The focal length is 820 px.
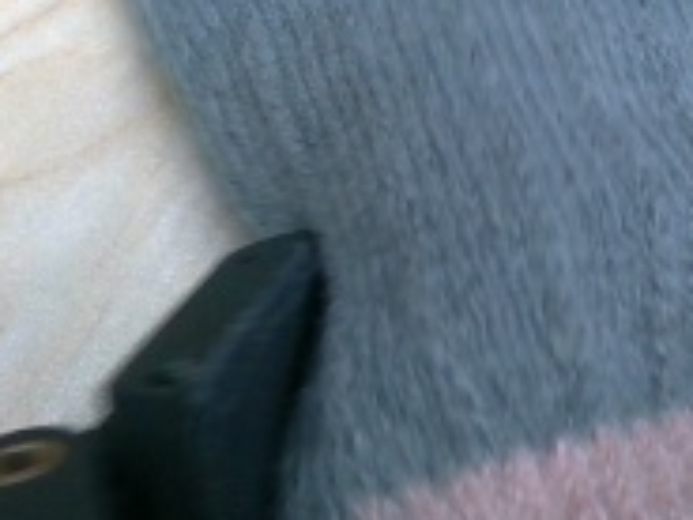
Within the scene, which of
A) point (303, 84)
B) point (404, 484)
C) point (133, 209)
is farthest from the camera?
point (133, 209)

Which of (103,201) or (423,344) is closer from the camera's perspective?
(423,344)

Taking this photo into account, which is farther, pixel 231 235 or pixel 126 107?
pixel 126 107

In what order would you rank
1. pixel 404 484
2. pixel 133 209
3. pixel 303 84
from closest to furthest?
pixel 404 484 < pixel 303 84 < pixel 133 209

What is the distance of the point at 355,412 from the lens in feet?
0.272

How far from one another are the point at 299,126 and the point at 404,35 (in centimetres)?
1.6

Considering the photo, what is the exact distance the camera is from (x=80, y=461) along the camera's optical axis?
2.69 inches

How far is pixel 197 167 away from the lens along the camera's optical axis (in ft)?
0.362

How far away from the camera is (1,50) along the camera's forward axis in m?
0.130

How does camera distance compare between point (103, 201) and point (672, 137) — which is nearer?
point (672, 137)

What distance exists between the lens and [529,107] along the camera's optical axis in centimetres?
9.0

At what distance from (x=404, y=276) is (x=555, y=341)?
0.017 metres

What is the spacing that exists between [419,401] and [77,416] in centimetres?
5.0

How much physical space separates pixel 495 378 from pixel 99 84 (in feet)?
0.255

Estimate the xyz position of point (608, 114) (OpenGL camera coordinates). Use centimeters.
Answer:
(2.9, 1.6, -8.8)

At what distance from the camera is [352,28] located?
10.0 cm

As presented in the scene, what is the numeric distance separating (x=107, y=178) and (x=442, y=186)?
0.054 meters

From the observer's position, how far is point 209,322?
0.078 meters

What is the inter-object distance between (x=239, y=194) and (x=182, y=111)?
0.018m

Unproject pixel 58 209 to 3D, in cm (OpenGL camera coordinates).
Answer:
(-3.8, 0.7, -12.1)

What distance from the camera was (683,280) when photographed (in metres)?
0.081

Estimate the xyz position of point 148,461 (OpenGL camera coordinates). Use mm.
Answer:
(-15, -16, -69)

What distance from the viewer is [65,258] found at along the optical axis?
0.118 meters
